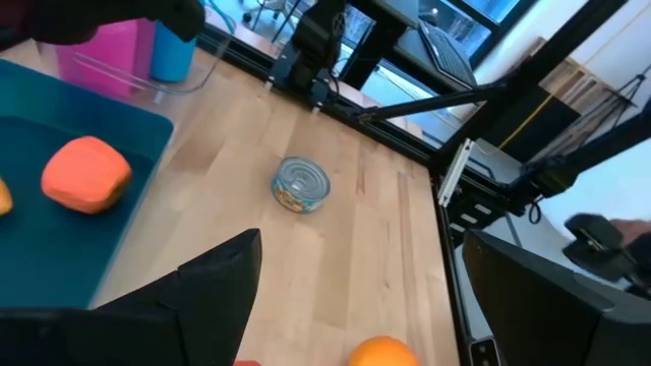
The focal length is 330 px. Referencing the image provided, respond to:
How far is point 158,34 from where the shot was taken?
46.8 centimetres

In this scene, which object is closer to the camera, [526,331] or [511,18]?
[526,331]

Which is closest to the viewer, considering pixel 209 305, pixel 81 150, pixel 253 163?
pixel 209 305

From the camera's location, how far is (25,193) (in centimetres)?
32.6

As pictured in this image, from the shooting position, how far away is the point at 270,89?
0.656m

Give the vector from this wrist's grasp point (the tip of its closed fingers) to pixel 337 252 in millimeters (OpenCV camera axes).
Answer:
(2, 73, 349)

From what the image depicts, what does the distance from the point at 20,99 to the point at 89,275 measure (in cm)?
23.8

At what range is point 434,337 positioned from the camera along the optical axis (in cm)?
44.9

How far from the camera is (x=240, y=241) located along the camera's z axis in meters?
0.095

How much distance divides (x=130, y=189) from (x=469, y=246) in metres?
0.393

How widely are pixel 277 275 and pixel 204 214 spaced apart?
11.8cm

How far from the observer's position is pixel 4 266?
10.81 inches

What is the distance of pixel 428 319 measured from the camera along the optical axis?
46.4 centimetres

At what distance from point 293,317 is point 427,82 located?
1.077m

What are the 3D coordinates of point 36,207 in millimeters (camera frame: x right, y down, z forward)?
(-287, 21, 320)

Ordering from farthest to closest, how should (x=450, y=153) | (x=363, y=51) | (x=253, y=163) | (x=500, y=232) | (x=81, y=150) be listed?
(x=500, y=232), (x=363, y=51), (x=450, y=153), (x=253, y=163), (x=81, y=150)

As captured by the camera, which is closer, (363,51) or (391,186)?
(391,186)

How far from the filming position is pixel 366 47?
1.277m

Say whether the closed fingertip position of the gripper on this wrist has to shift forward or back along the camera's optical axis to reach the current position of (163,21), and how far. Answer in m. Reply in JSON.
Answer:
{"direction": "forward", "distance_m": 0.125}

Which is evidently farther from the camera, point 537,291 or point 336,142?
point 336,142

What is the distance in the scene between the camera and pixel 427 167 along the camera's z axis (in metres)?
0.772

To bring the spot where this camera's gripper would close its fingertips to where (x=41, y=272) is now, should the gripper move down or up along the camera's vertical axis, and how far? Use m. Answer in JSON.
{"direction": "down", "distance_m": 0.056}

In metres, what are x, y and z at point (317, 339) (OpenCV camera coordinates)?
(-0.012, 0.170, 0.365)

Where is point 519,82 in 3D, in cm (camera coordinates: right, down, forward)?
(37.9, -20.6, 64.9)

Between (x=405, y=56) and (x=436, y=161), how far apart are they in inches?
23.41

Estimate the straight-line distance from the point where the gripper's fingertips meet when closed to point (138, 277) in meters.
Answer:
0.304

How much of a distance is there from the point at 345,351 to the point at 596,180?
141.00 inches
